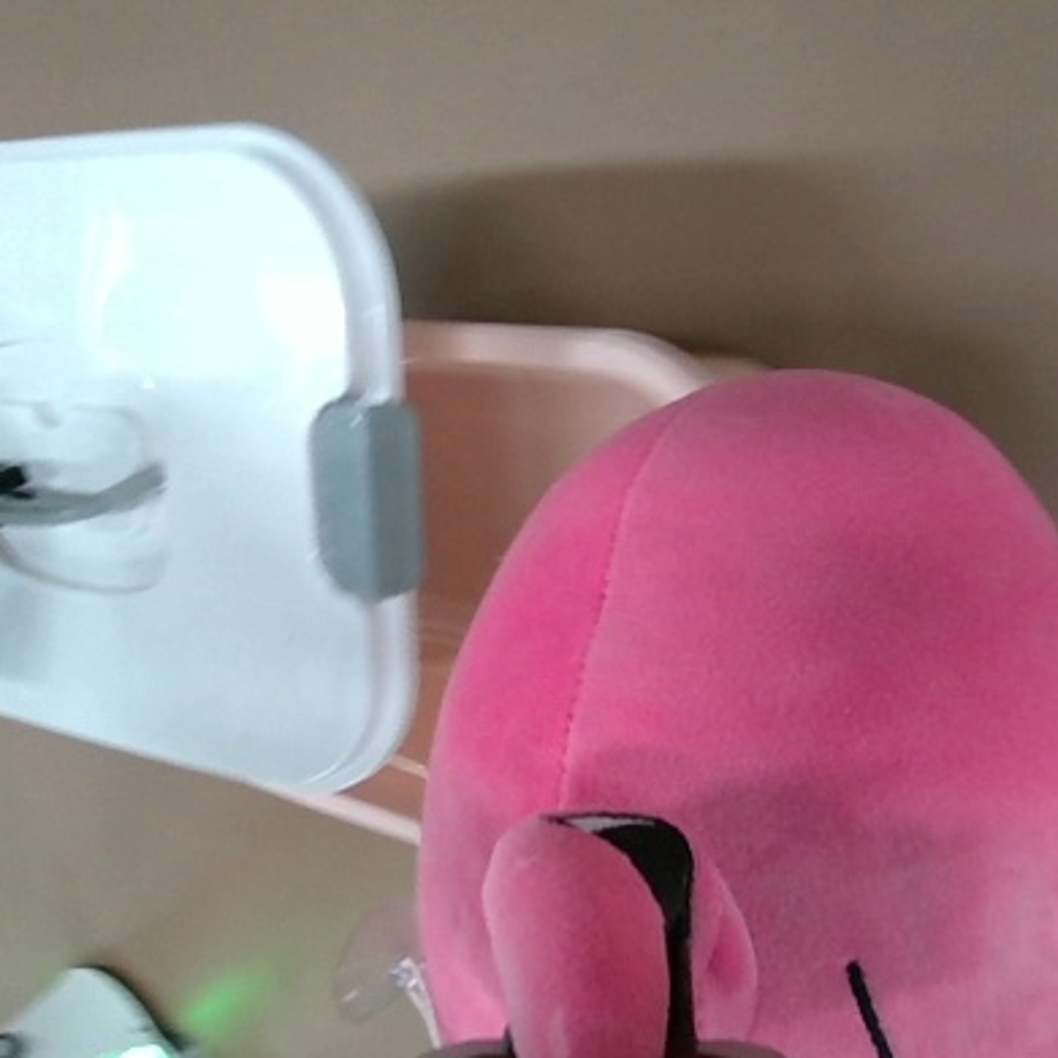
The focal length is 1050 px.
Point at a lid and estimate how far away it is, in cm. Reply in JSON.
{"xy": [99, 310], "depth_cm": 35.6}
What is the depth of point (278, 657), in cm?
36.9
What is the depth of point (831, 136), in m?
0.44
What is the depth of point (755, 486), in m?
0.20
